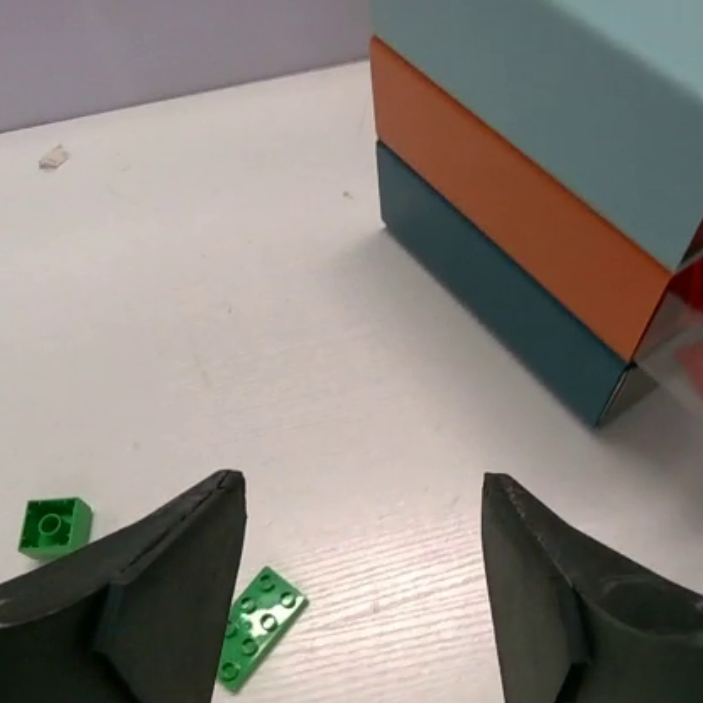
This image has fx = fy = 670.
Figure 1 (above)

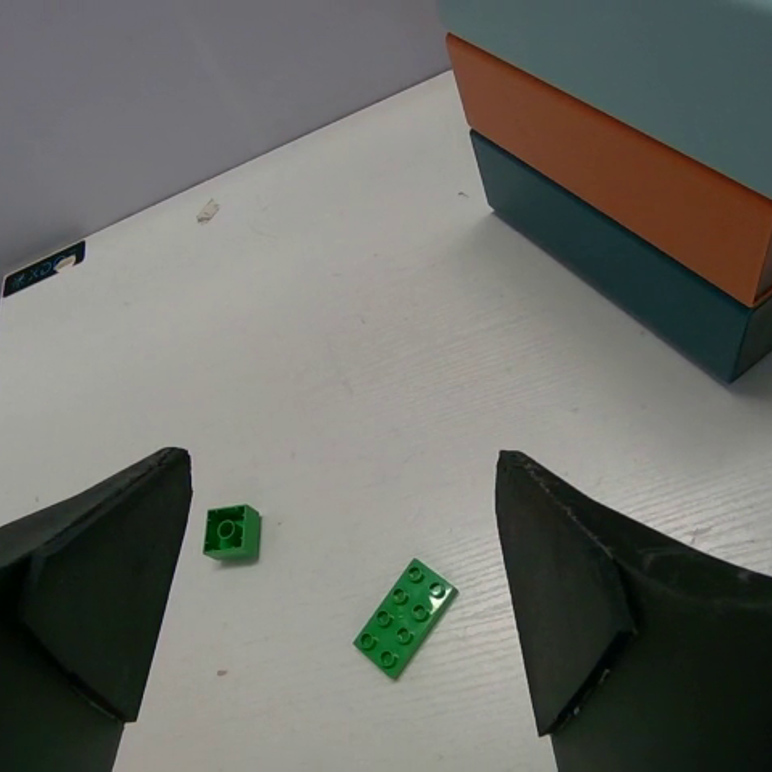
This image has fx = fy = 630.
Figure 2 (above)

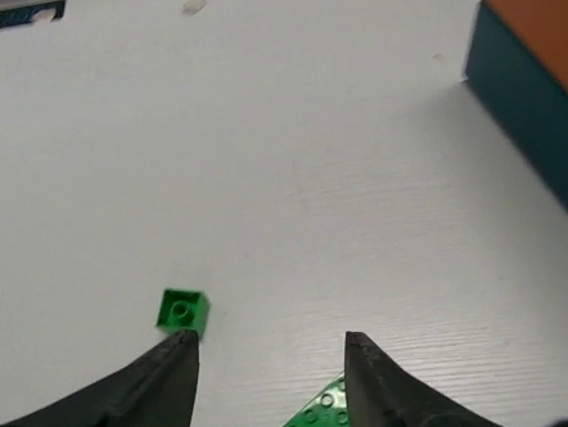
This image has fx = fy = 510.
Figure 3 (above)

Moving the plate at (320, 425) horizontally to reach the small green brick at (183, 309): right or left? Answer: left
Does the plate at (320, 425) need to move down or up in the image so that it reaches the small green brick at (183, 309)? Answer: up
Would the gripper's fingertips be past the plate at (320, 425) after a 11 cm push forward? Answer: yep
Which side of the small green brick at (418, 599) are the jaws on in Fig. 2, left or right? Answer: left
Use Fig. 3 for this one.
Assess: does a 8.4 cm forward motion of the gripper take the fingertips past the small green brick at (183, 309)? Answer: nope
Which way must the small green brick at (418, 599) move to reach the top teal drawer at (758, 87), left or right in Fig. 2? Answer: right
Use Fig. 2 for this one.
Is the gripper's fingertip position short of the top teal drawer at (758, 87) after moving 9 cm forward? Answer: yep
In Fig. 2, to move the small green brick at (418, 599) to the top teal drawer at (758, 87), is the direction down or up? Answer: up
